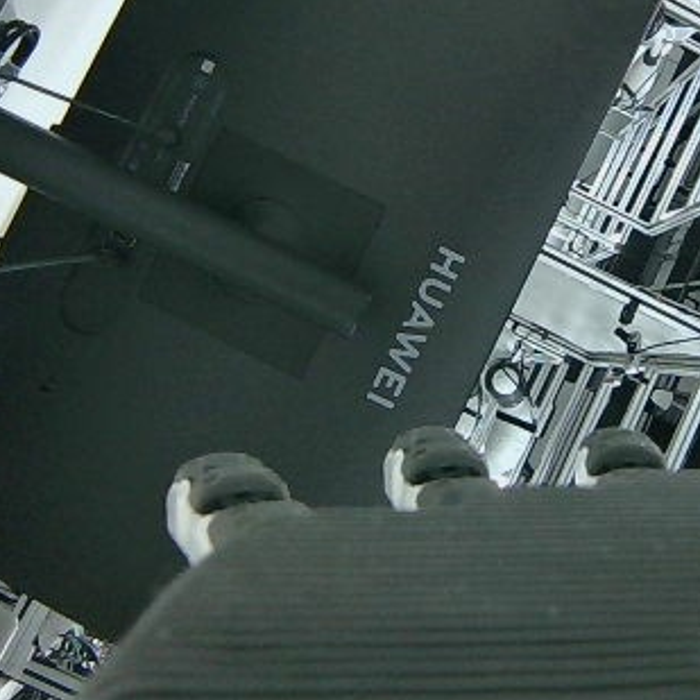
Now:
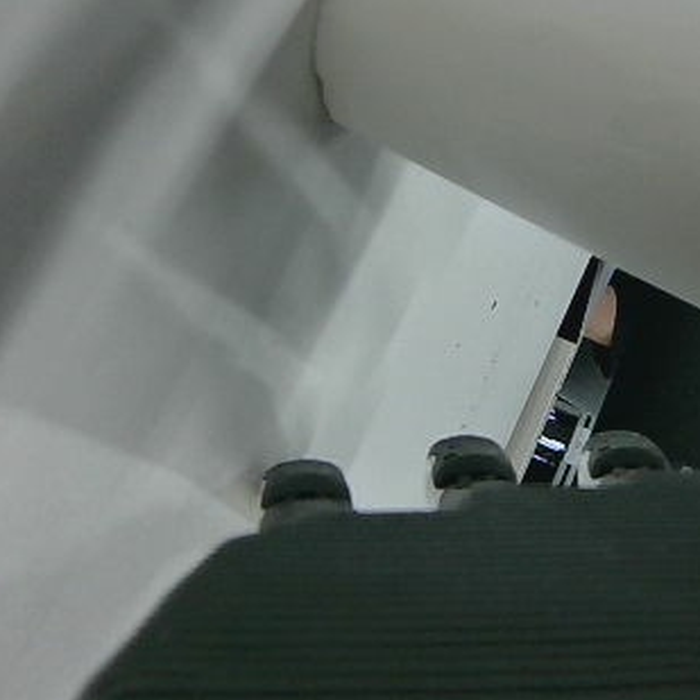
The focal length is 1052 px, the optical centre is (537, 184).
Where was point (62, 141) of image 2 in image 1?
out of view
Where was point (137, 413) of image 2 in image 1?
out of view
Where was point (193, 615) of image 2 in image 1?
on the gripper
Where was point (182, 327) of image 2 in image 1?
out of view
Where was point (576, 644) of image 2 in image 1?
on the gripper
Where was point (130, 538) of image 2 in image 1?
out of view
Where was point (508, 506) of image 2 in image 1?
on the gripper
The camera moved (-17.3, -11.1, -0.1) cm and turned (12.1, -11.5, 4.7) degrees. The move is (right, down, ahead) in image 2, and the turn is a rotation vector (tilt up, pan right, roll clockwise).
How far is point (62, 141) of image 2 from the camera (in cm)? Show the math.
In image 1: out of view, so can't triangulate
Depth: about 13.4 cm
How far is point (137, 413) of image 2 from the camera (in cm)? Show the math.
In image 1: out of view, so can't triangulate
Depth: about 17.7 cm
